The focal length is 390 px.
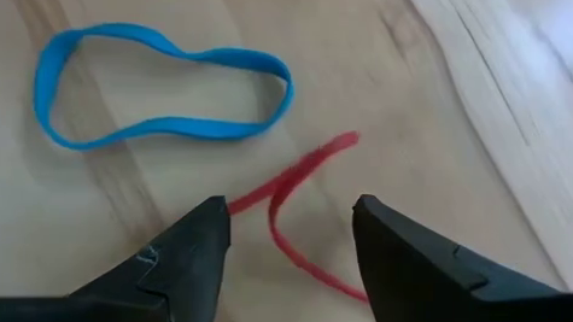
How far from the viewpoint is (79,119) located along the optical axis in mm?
108

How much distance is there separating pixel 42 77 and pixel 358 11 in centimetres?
9.7

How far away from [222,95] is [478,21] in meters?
0.088

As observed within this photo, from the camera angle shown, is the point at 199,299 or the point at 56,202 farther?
the point at 56,202

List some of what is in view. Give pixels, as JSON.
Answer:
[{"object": "red rubber band", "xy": [297, 176]}, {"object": "blue band", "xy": [159, 92]}]

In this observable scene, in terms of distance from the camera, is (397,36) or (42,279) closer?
(42,279)

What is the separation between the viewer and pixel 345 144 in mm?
121

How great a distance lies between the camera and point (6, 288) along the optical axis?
10.1cm

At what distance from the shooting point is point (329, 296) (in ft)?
0.379

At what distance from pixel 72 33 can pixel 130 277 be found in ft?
0.256

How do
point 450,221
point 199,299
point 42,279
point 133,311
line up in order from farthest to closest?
point 450,221 > point 42,279 > point 199,299 > point 133,311

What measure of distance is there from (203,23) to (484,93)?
0.302 ft

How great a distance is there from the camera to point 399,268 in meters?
0.082

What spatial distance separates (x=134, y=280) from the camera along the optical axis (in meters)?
0.061

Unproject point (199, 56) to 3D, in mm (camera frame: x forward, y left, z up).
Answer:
(112, 25, 31)

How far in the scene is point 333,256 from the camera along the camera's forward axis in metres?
0.117

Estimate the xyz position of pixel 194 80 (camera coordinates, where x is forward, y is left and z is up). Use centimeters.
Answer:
(11.4, 2.7, 2.4)

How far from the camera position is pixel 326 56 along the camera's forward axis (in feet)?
0.401
